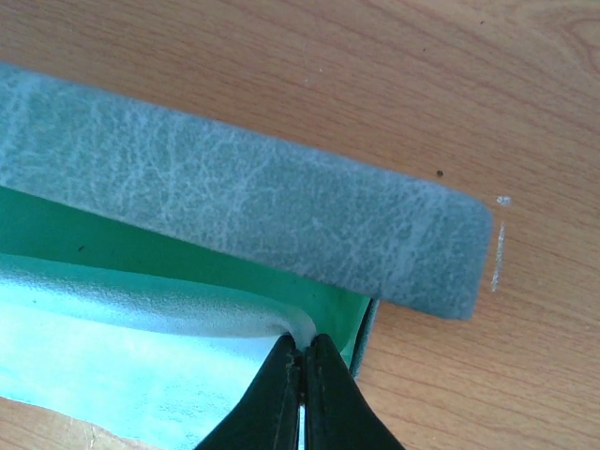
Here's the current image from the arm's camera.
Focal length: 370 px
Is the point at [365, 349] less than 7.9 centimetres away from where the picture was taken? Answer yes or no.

no

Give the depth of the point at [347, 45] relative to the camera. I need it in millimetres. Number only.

128

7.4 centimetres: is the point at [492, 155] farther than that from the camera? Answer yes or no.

yes

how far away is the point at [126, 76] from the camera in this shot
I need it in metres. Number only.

0.134

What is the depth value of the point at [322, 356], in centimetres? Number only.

7.7

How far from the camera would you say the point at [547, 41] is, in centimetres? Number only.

12.4

